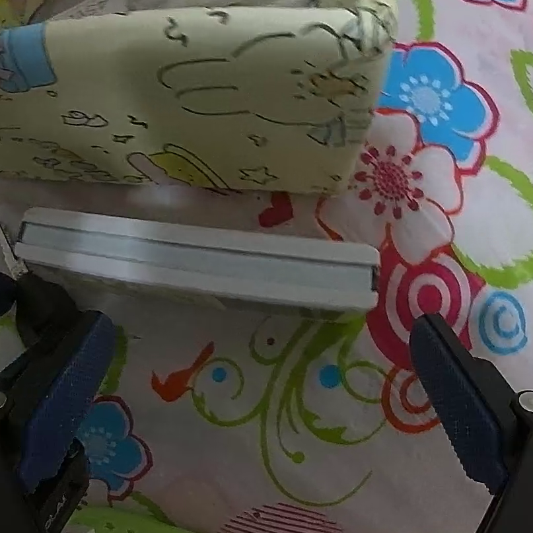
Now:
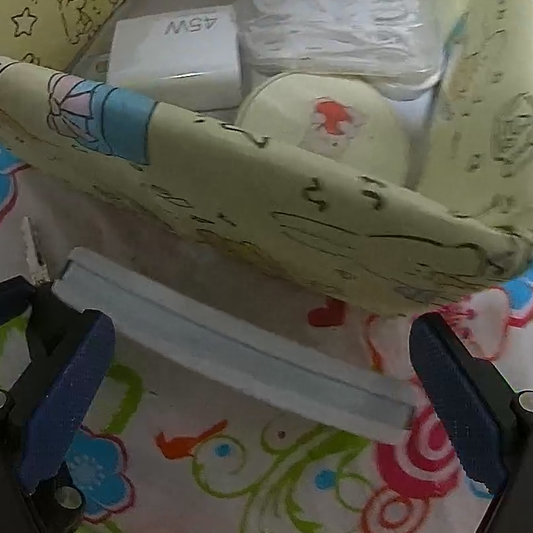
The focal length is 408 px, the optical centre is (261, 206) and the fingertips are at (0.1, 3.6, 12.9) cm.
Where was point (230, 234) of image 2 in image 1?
[151, 144]
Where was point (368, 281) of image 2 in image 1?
[279, 139]
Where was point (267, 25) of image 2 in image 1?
out of view
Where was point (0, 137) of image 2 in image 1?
out of view
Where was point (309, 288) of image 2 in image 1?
[246, 188]
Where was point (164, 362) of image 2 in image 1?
[136, 299]
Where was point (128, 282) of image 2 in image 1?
[80, 224]
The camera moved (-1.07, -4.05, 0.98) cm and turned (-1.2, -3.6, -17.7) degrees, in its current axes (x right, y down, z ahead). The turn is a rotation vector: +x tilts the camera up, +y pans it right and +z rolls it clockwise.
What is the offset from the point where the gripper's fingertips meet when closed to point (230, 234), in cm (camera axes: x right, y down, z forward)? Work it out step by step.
Match in image 1: (151, 144)
Lens distortion: small
Without the rotation = (151, 144) rotated by (1.2, 3.6, 17.7) degrees = (202, 110)
Shift in y = 110 − 234 = -124 px
Pixels from centre = 110 − 206 = -96 px
Depth = (focal length × move down − pixels from centre × move ahead) / shift = (408 × (-4.05) − (-96) × 0.98) / (-124) = (-1652.4 − (-94.08)) / (-124) = -1558.32 / (-124) = 12.6 cm
Right of the camera = (x − centre x) × depth / focal length = (230 − 261) × 12.6 / 408 = -1.0 cm
Down from the camera = (y − centre y) × depth / focal length = (234 − 206) × 12.6 / 408 = 0.9 cm
From the fingertips = (right, down, depth) − fingertips = (-1.0, 0.9, 12.6) − (0.1, 3.6, 12.9) = (-1.1, -2.7, -0.3) cm
Between the fingers? no
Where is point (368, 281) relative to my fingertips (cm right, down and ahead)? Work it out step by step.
Match in image 1: (279, 139)
Lens distortion: small
Without the rotation = (279, 139) rotated by (1.2, 3.6, 17.7) degrees = (326, 143)
Shift in y = 143 − 281 = -138 px
Pixels from centre = 143 − 206 = -63 px
Depth = (focal length × move down − pixels from centre × move ahead) / shift = (408 × (-4.05) − (-63) × 0.98) / (-138) = (-1652.4 − (-61.74)) / (-138) = -1590.66 / (-138) = 11.5 cm
Right of the camera = (x − centre x) × depth / focal length = (368 − 261) × 11.5 / 408 = 3.0 cm
Down from the camera = (y − centre y) × depth / focal length = (281 − 206) × 11.5 / 408 = 2.1 cm
From the fingertips = (right, down, depth) − fingertips = (3.0, 2.1, 11.5) − (0.1, 3.6, 12.9) = (2.9, -1.5, -1.4) cm
Between the fingers? maybe
